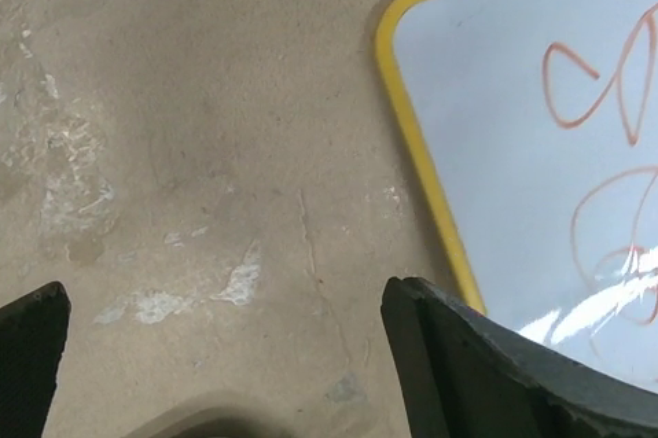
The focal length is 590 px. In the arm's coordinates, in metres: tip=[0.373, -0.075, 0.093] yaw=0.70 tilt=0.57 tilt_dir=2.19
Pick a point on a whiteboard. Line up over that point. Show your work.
Whiteboard: at (639, 131)
Where the gripper would land: (234, 197)
Gap right in the picture: about 0.157 m
Gap up in the picture: about 0.026 m
Picture right, in the arm's axes = (cos(yaw), sin(yaw)) = (cos(0.70), sin(0.70)) = (0.765, 0.644)
Picture up, in the arm's axes = (-sin(yaw), cos(yaw)) = (-0.644, 0.765)
Move = gap right * picture right + gap up * picture up = 0.157 * (0.765, 0.644) + 0.026 * (-0.644, 0.765) = (0.103, 0.121) m
Target = tip + move = (0.373, -0.075) + (0.103, 0.121) = (0.476, 0.046) m
Distance to move = sqrt(0.103^2 + 0.121^2) = 0.159 m
Lined up before moving (within 0.02 m)? 0.159 >= 0.02, so no
